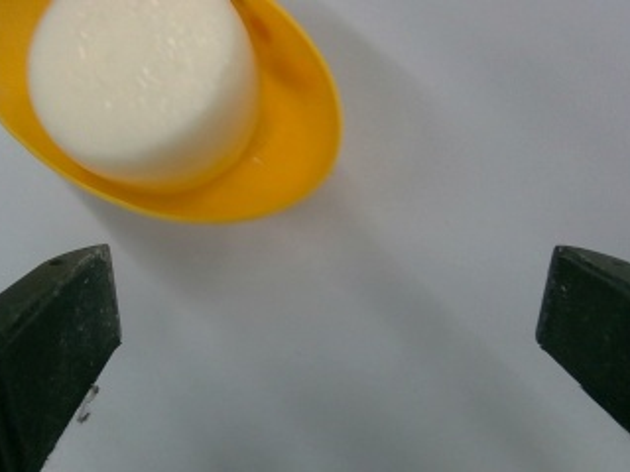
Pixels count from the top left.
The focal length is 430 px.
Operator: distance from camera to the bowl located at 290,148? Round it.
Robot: 0.16 meters
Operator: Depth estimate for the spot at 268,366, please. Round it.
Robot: 0.16 meters
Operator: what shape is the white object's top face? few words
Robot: Round, roughly a circle
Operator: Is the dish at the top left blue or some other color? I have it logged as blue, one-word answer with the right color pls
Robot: Yellow
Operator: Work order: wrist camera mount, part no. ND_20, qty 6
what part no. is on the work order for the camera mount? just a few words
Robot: Part no. ND_20
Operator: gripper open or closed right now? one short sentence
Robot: The gripper is open.
